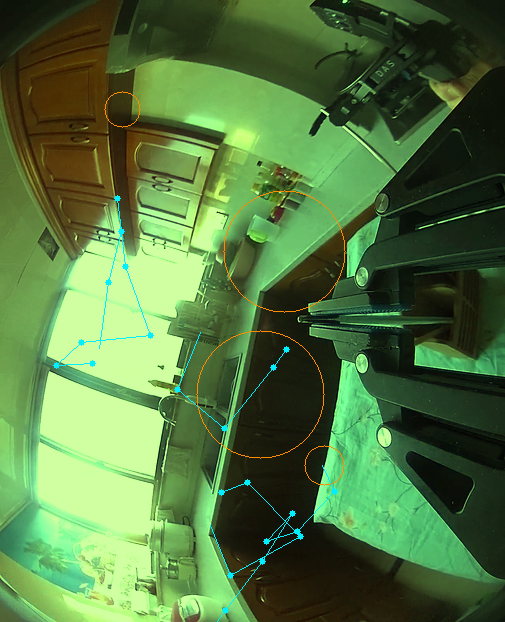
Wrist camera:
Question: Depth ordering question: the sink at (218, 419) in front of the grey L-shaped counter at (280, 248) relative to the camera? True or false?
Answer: False.

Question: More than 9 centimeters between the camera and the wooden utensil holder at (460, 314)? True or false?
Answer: True.

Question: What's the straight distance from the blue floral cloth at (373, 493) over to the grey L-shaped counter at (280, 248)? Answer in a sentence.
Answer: The distance from the blue floral cloth at (373, 493) to the grey L-shaped counter at (280, 248) is 111 centimeters.

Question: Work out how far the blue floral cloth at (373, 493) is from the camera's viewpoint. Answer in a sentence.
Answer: Seen from the camera, the blue floral cloth at (373, 493) lies at a depth of 33 centimeters.

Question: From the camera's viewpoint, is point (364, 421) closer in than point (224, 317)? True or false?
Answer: True.

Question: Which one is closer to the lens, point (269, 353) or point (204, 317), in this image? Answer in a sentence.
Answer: Weighing point (269, 353) against point (204, 317) for camera distance, the nearer is point (269, 353).

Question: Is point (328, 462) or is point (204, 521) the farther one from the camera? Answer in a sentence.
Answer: Of point (328, 462) and point (204, 521), the one sitting further away is point (204, 521).

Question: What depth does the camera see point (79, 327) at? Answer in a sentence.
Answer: The camera depth at point (79, 327) is 156 centimeters.

